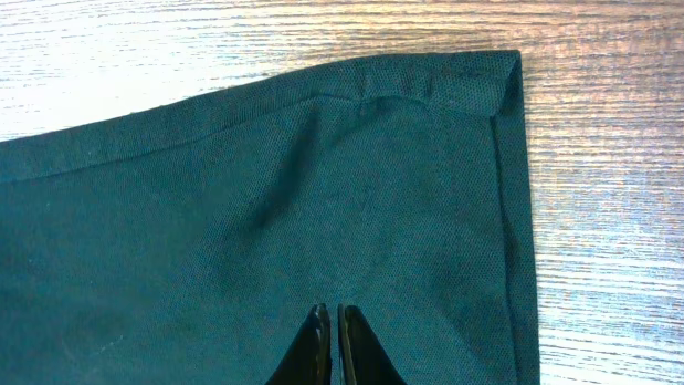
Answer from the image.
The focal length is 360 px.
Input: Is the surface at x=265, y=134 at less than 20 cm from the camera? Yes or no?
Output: Yes
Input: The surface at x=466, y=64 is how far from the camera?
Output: The surface at x=466, y=64 sits about 11.1 cm away.
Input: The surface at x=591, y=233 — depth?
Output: I'd estimate 12.2 cm.
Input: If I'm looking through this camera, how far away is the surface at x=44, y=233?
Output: Approximately 16.3 cm.
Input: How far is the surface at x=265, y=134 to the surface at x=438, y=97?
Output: Roughly 6.2 cm in a straight line.
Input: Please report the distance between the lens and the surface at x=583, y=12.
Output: Around 11.6 cm.
